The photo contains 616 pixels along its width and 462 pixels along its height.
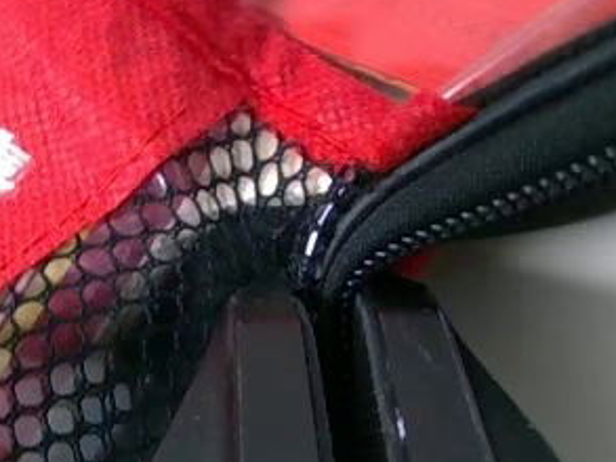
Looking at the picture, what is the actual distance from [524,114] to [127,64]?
0.157ft

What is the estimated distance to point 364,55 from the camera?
0.102 meters

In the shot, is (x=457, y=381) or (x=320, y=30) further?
(x=320, y=30)

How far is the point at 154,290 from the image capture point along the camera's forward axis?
9.3 centimetres

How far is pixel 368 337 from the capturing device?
7.7 cm

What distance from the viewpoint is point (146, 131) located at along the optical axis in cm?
9.6

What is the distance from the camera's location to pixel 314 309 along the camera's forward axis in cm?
8.5

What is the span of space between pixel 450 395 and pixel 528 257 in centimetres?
2.7

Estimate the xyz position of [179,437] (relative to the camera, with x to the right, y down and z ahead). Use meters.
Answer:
(-0.011, 0.017, 0.069)

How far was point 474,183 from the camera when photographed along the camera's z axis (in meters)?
0.079

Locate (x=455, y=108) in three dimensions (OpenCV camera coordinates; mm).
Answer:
(15, -12, 84)

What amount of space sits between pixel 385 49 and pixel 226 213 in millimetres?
28

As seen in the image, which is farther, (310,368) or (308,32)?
(308,32)

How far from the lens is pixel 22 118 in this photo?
9.9 centimetres

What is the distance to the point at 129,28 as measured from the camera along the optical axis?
10.0cm

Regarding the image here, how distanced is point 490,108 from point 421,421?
0.100 ft

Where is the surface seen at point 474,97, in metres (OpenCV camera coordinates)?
(0.016, -0.013, 0.084)

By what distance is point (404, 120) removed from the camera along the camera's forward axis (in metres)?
0.089

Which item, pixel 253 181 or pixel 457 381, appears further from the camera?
pixel 253 181

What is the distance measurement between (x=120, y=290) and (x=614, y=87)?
0.181ft

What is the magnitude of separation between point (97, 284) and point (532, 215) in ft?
0.156
